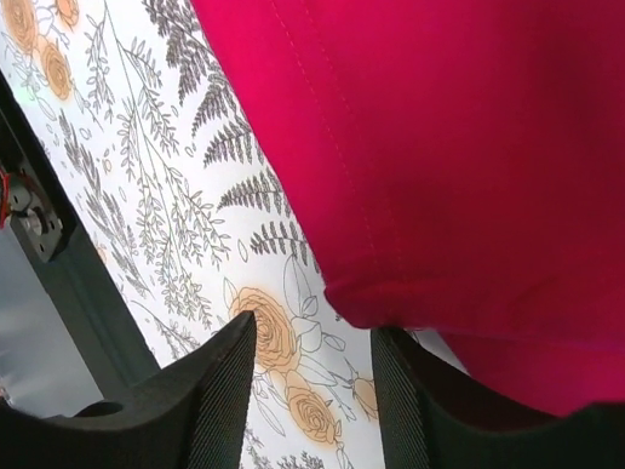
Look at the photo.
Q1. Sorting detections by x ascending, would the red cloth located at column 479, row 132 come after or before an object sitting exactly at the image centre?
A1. after

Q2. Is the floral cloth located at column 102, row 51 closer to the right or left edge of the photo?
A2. left

